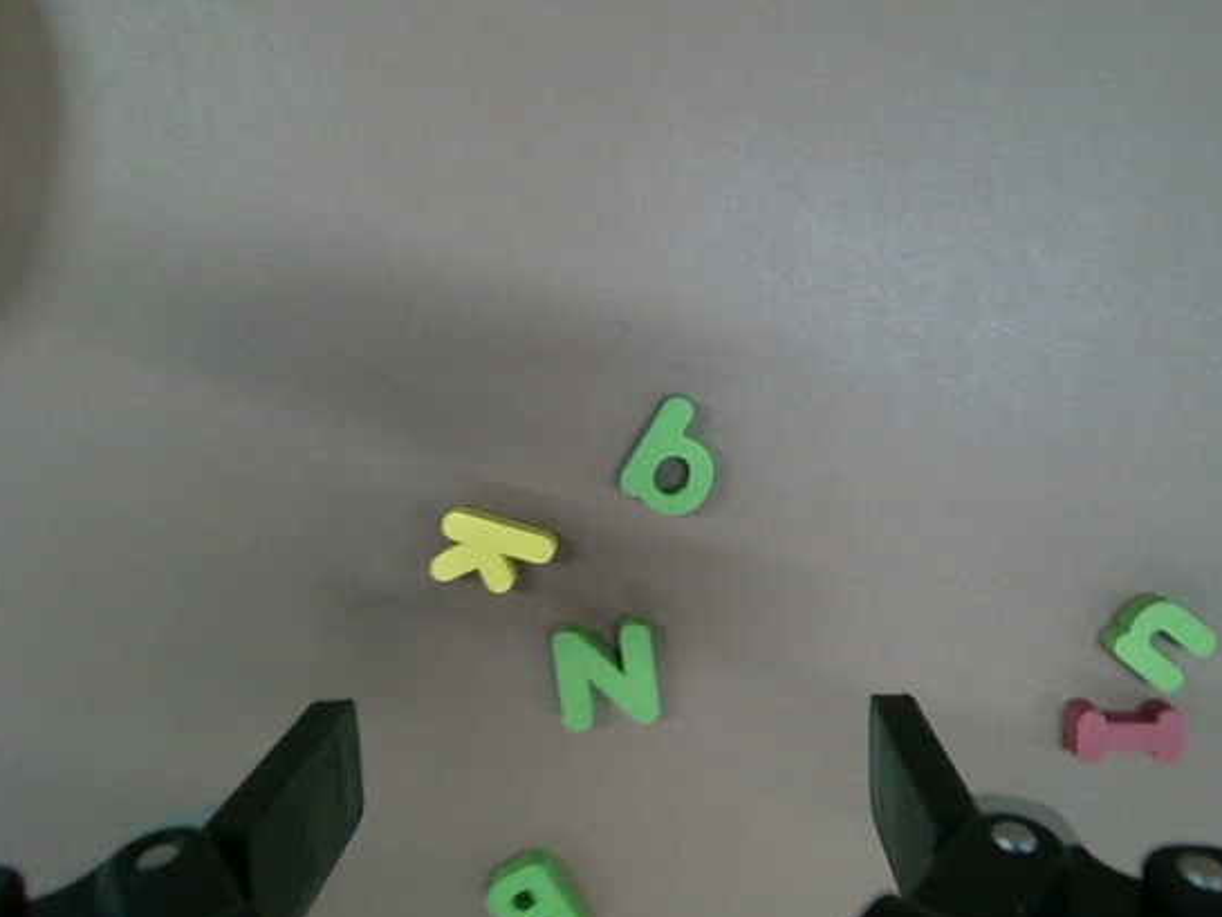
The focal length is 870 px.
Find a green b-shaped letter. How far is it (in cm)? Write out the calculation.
Position in the image: (530, 895)
Opposite edges: (489, 890), (575, 890)
Apparent size = 575 − 489 = 86 px
True size ≈ 2.6 cm
Depth = focal length × true size ÷ apparent size = 870 × 2.6 ÷ 86 = 26.3 cm
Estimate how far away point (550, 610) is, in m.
0.266
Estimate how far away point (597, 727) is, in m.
0.270
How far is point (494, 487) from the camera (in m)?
0.262
